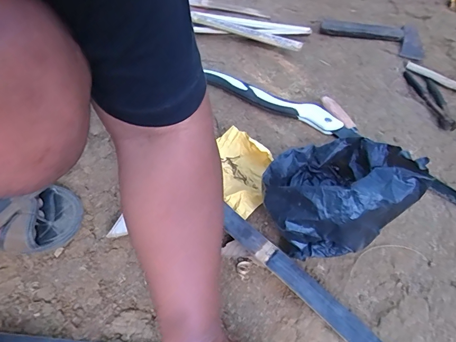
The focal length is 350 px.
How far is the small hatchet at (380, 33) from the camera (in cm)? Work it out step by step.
Opposite edges: (320, 22), (424, 52)
True size ~ 26.4 cm
Size in the image = sqrt((424 - 320)**2 + (52 - 22)**2) = 108 px
Distance from the camera = focal length * true size / size in the image = 350 * 26.4 / 108 = 85.6 cm
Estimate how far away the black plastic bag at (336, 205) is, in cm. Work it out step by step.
Opposite edges: (261, 181), (431, 181)
True size ~ 23.1 cm
Size in the image = 431 - 261 = 170 px
Distance from the camera = focal length * true size / size in the image = 350 * 23.1 / 170 = 47.6 cm
